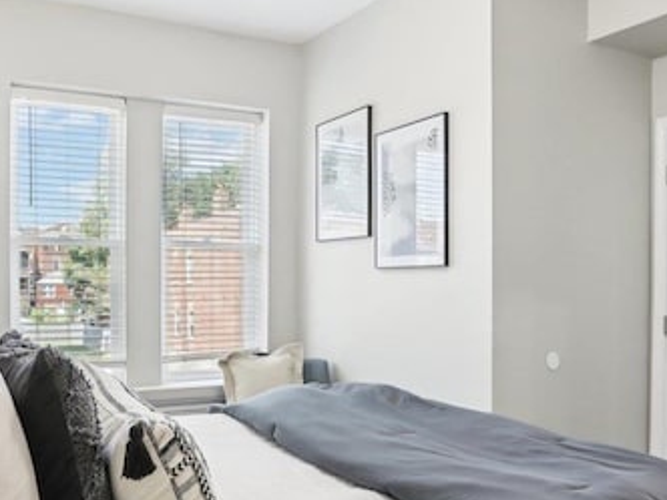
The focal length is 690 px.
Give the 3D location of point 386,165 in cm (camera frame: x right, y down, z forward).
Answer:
(27, -44, 376)

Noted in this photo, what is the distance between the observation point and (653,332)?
358 cm

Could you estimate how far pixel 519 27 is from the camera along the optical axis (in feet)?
10.6

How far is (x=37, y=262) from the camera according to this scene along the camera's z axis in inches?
144

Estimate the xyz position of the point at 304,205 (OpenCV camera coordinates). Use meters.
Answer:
(-0.20, -0.28, 4.42)

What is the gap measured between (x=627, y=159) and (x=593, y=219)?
0.39m

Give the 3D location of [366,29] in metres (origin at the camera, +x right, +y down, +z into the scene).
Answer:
(0.17, -1.21, 3.93)

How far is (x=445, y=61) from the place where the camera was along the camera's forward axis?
11.2 ft

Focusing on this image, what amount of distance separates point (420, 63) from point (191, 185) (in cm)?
151

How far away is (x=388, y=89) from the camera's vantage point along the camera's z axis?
3.77 meters

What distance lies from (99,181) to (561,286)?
8.25 ft

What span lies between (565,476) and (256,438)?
1.03 meters

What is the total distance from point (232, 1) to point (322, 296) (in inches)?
69.0

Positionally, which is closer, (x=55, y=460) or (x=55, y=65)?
(x=55, y=460)

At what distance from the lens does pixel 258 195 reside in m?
4.38

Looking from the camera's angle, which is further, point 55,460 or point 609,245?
point 609,245

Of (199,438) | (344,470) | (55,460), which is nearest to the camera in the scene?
(55,460)

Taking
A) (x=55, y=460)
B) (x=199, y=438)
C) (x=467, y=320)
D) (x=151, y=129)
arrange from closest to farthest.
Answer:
(x=55, y=460) < (x=199, y=438) < (x=467, y=320) < (x=151, y=129)

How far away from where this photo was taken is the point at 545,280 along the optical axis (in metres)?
3.27

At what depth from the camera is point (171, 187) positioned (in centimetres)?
406

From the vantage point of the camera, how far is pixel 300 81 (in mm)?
4474

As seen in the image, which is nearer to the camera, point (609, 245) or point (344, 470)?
point (344, 470)

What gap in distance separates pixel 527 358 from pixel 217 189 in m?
2.08
